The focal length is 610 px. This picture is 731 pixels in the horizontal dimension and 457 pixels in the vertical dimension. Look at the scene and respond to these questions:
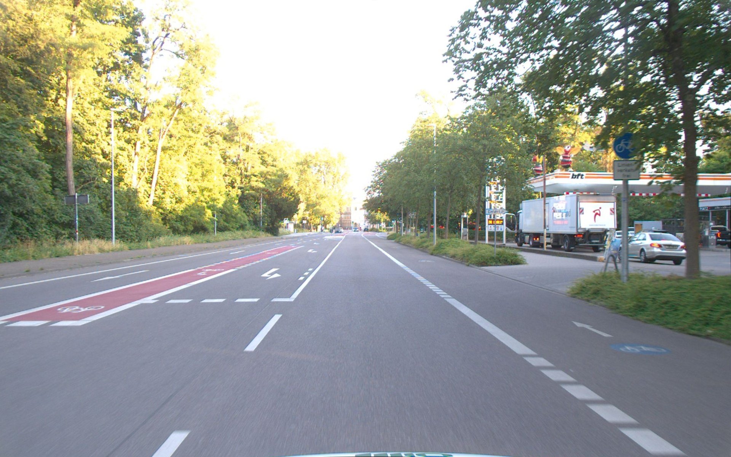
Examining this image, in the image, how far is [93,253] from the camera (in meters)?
34.7

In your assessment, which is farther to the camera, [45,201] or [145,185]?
[145,185]

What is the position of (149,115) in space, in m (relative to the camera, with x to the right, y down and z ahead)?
(-16.85, -7.90, 46.73)

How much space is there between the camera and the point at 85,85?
131 feet

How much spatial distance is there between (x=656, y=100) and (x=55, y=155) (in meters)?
36.2

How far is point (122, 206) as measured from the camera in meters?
41.3

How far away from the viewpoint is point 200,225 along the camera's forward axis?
62.9m

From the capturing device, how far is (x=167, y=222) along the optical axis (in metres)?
55.1

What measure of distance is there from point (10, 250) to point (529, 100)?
2626 centimetres

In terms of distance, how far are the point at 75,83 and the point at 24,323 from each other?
30.7 meters

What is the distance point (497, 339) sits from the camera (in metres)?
8.64

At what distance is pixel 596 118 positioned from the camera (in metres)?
14.4

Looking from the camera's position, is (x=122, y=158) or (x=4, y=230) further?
(x=122, y=158)

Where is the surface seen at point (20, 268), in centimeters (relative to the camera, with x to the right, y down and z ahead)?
(-1363, 162, 2385)

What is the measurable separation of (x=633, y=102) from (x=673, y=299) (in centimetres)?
410

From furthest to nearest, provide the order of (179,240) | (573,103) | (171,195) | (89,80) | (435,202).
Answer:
(171,195) → (179,240) → (435,202) → (89,80) → (573,103)

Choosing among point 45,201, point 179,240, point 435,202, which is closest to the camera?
point 45,201

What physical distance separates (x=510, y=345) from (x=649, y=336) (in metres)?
2.37

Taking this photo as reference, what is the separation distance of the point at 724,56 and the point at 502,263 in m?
17.2

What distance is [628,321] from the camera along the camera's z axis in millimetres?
10572

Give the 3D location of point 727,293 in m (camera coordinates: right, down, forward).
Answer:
(5.46, 1.00, 9.41)

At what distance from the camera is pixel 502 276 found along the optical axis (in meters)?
20.8

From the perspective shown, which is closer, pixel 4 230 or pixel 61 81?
pixel 4 230
